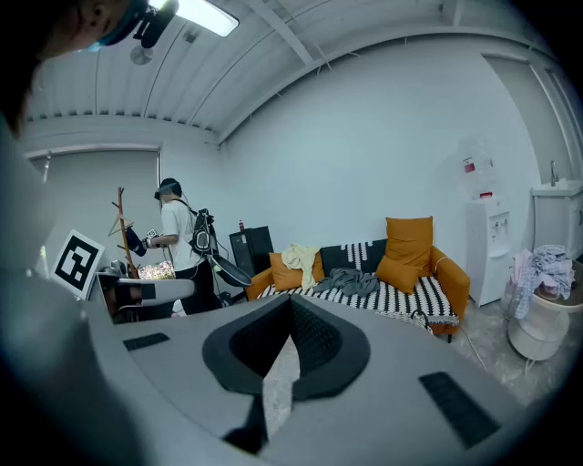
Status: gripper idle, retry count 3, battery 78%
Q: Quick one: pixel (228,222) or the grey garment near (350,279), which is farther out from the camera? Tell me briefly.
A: It's pixel (228,222).
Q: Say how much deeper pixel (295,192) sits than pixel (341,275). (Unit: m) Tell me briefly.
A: Depth difference is 0.44 metres.
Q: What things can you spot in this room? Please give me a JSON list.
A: ["person with a backpack", "wooden coat stand", "black-and-white square marker", "sofa", "cushions", "clothes", "striped cover", "water dispenser", "white basket with clothes", "sink", "ceiling light", "gripper"]
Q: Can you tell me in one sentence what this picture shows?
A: A fisheye view of a white-walled room where someone wearing a head-mounted device and a backpack stands near a wooden coat stand, with a mustard-coloured sofa strewn with clothes and a water dispenser nearby.
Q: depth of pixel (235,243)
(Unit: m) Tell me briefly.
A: Pixel (235,243) sits about 1.67 metres away.
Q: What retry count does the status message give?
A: 3 retries
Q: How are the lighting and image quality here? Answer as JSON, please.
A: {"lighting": "indoor, with a bright ceiling light", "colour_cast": "cool, bluish", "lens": "fisheye distortion with dark corners", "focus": "room fairly clear, nearest edges blurry"}
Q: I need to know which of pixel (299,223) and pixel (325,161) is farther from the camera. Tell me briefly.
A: Pixel (299,223), it's more distant.
